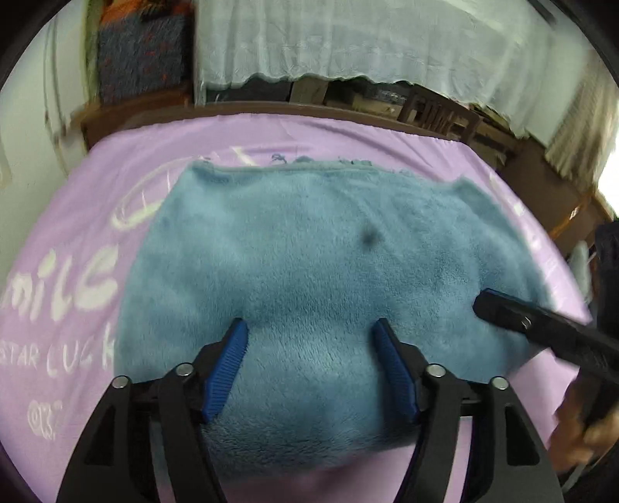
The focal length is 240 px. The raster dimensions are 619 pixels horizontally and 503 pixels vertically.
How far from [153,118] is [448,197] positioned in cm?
53.1

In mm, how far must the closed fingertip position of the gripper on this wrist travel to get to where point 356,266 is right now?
42

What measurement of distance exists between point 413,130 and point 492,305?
52.0cm

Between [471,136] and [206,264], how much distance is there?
96.2cm

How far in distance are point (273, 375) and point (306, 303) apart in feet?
0.126

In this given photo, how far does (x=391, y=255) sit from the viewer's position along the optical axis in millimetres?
137

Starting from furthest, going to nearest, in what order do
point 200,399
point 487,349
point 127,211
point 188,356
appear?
1. point 127,211
2. point 487,349
3. point 188,356
4. point 200,399

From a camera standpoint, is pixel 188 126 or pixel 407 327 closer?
pixel 407 327

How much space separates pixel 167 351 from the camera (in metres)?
0.085

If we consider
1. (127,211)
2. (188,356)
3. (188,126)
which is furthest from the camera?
(188,126)

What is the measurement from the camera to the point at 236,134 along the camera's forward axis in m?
0.306

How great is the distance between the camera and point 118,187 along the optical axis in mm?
201

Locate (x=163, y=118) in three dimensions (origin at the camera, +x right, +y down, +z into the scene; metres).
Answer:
(-0.292, -0.285, 0.339)

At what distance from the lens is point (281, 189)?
0.157 m

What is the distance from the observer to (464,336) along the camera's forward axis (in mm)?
115

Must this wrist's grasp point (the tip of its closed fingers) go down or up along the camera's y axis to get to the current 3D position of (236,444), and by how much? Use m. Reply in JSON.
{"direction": "down", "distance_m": 0.036}

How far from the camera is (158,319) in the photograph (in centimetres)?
9.2

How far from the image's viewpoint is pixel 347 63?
2.396ft

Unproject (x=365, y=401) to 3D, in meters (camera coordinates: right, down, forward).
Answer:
(0.024, 0.060, 0.088)

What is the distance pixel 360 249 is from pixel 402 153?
0.300 meters

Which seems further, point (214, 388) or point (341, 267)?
point (341, 267)

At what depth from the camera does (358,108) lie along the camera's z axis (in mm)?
957

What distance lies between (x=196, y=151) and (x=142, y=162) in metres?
0.080

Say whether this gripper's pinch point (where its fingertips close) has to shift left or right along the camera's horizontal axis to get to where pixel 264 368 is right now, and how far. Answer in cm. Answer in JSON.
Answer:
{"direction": "left", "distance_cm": 1.9}

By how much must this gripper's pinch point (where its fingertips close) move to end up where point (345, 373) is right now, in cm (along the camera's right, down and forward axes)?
(1.5, 1.3, -3.6)

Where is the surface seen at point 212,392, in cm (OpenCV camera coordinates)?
(-3.3, 4.4, 6.7)

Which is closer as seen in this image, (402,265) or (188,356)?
(188,356)
